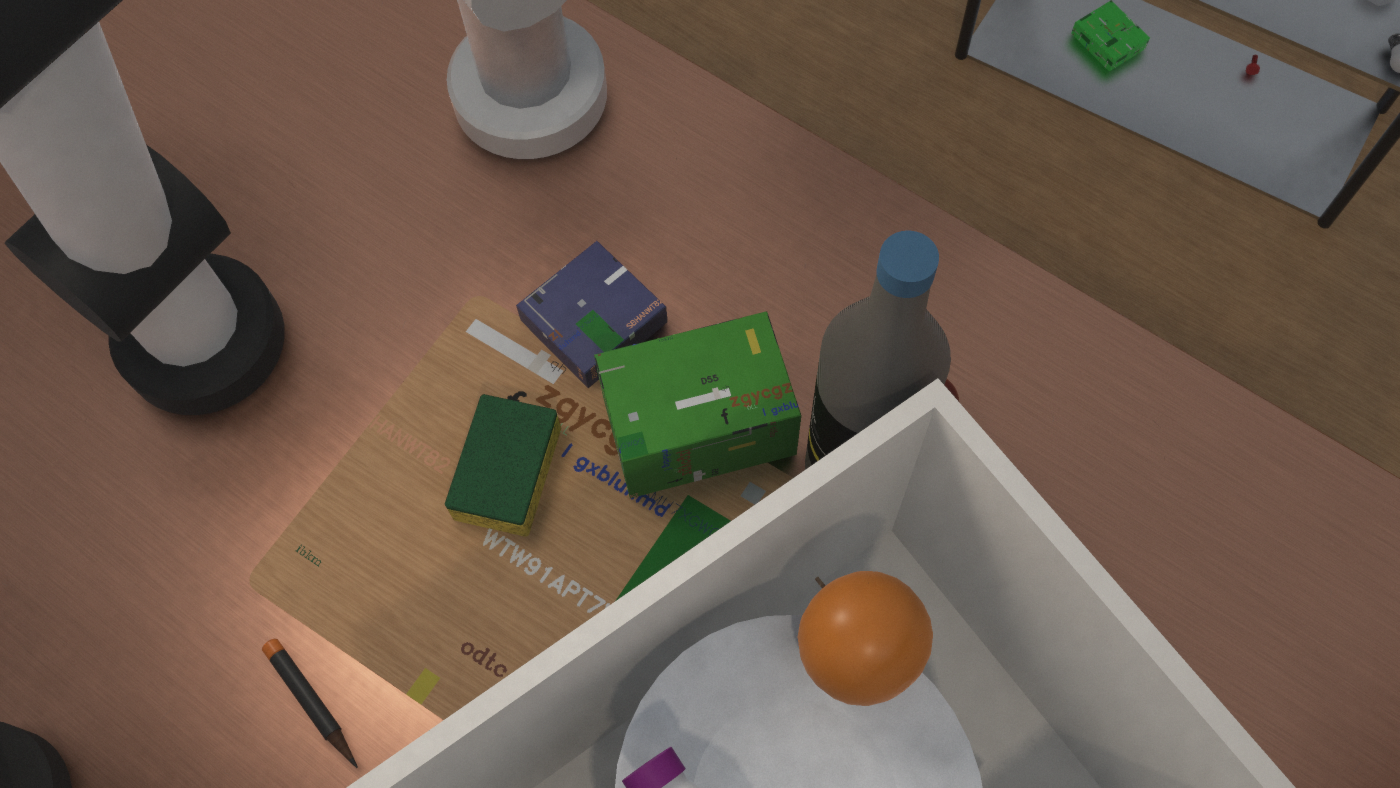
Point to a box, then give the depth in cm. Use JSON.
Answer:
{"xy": [591, 311], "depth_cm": 98.2}

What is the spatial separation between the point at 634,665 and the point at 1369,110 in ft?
5.46

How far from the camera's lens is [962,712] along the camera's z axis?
0.88 metres

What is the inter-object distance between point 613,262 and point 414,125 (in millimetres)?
222

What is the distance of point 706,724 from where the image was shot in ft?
2.43

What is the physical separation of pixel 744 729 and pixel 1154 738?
22.4cm

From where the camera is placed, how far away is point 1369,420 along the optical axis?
1778 millimetres

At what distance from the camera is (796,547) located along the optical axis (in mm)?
797

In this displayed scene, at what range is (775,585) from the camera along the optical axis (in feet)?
2.77

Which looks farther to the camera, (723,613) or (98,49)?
(723,613)

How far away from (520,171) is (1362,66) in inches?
45.01

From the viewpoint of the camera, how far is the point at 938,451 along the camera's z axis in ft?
2.53

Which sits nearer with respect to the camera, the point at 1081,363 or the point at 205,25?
the point at 1081,363

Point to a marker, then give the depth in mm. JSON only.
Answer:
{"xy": [307, 697], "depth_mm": 888}

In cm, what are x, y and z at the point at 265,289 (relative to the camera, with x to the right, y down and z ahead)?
(-32.0, -7.7, 99.0)

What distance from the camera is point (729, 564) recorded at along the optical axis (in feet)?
2.40

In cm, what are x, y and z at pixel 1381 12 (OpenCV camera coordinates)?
(85.3, -47.7, 168.5)

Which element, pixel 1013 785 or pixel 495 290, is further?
pixel 495 290

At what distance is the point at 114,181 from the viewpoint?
2.311ft
